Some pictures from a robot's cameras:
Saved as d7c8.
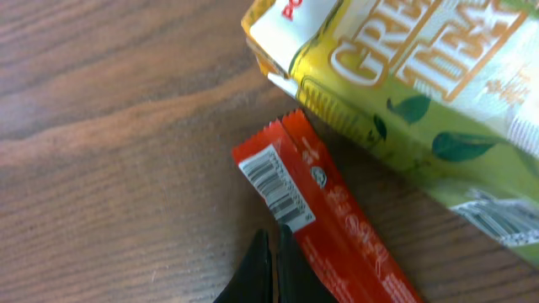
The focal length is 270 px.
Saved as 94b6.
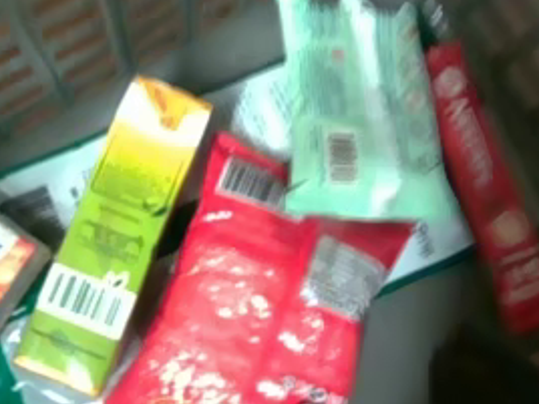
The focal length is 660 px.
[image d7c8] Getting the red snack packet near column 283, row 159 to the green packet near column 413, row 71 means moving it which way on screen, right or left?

right

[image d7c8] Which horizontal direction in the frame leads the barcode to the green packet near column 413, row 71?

right

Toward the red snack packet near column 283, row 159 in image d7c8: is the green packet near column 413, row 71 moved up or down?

down

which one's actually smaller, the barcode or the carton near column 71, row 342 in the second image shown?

the barcode

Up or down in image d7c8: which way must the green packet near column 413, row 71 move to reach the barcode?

down

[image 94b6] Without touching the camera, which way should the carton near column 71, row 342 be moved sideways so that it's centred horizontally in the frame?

right

